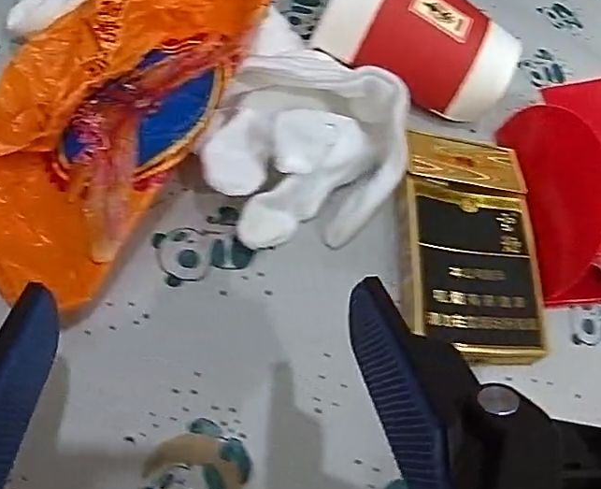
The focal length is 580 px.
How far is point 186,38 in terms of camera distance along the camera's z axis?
0.192 meters

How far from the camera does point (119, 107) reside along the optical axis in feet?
0.591

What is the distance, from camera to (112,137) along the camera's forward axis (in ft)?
0.574

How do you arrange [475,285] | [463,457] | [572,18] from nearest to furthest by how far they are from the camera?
1. [463,457]
2. [475,285]
3. [572,18]

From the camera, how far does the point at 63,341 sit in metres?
0.167

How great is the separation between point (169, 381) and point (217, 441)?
0.079 ft

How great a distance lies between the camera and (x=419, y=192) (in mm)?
214

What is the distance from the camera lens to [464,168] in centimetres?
22.5

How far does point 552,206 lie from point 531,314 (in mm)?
48

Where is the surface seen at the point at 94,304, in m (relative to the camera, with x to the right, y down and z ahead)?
(-0.064, 0.021, 0.175)

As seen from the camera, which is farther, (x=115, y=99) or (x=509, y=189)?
(x=509, y=189)

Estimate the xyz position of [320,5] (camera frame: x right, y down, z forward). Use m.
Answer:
(0.012, -0.119, 0.272)

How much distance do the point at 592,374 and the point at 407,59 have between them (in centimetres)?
15.2

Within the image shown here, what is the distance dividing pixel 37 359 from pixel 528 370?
0.173 meters

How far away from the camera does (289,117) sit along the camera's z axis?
0.187 meters

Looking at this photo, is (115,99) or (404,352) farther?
(115,99)

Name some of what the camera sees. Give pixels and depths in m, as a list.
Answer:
- crinkled orange plastic wrapper [96,128]: 0.179 m

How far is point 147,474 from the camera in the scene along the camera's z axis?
15.7 centimetres
